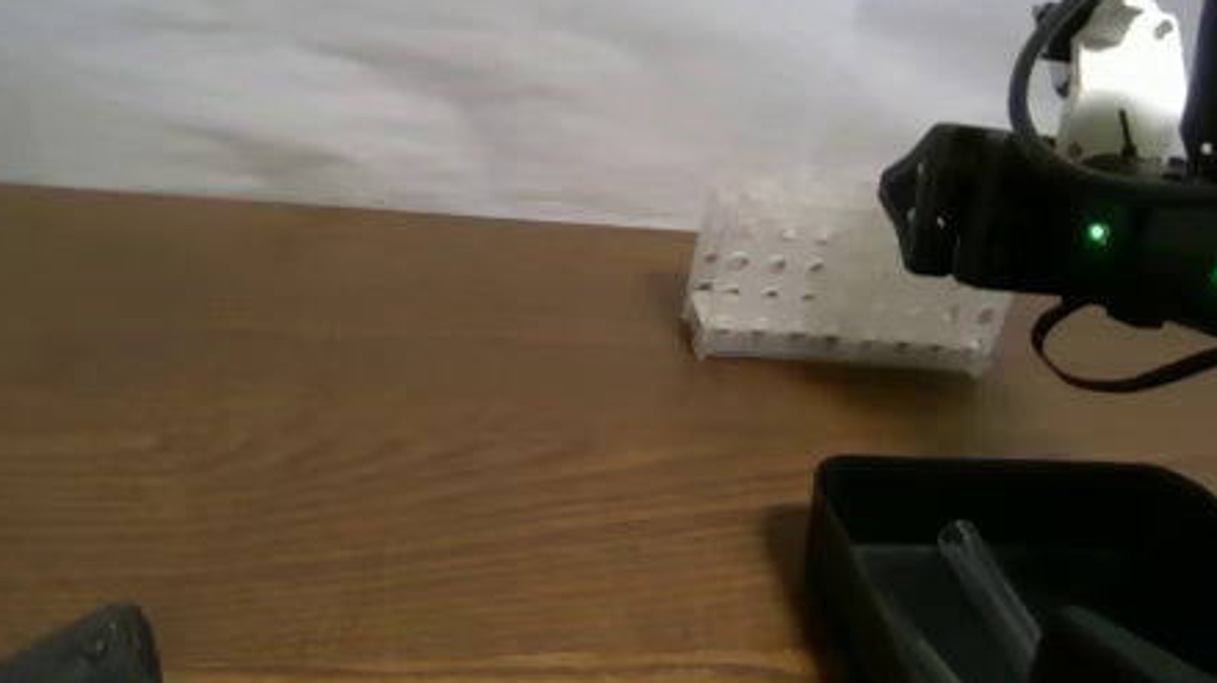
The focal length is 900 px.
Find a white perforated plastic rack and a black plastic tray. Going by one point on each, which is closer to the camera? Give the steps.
White perforated plastic rack: at (806, 291), depth ≈ 49.1 cm
Black plastic tray: at (1118, 540), depth ≈ 39.7 cm
Compare the depths: 39.7 < 49.1
Answer: black plastic tray
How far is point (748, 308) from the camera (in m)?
0.494
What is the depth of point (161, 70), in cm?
56.6
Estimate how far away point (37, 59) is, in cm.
55.3
